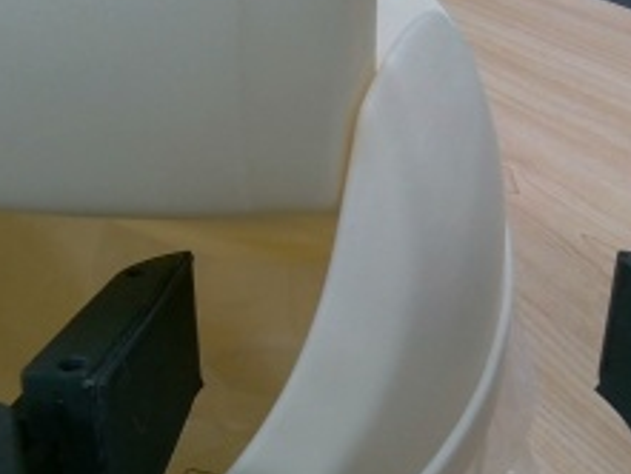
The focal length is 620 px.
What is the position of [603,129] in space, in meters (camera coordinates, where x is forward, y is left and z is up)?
(0.324, -0.154, 0.057)

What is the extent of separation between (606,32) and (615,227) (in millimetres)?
171

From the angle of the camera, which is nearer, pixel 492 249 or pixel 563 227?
pixel 492 249

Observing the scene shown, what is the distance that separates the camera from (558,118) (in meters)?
0.334

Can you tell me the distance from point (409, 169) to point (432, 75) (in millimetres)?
15

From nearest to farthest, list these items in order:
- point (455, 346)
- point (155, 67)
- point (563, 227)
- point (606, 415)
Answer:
point (155, 67), point (455, 346), point (606, 415), point (563, 227)

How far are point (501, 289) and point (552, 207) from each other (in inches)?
8.74

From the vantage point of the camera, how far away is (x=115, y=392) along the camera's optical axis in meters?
0.070

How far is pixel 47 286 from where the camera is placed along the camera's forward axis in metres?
0.170

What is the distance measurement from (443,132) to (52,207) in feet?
0.148

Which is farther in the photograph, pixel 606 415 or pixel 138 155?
pixel 606 415

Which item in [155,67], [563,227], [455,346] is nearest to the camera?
[155,67]

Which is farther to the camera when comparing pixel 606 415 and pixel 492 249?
pixel 606 415

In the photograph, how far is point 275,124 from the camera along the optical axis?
0.061 metres

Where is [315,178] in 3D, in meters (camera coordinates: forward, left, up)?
(0.066, 0.000, 0.006)

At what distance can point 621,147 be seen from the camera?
12.33 inches

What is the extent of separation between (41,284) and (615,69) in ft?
1.093

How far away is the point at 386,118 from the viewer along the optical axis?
2.67 inches

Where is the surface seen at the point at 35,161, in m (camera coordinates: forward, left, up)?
(0.062, 0.027, 0.007)

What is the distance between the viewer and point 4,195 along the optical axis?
0.065 meters

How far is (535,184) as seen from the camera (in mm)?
303

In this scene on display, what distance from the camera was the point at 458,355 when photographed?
3.25 inches

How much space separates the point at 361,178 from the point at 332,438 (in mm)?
29
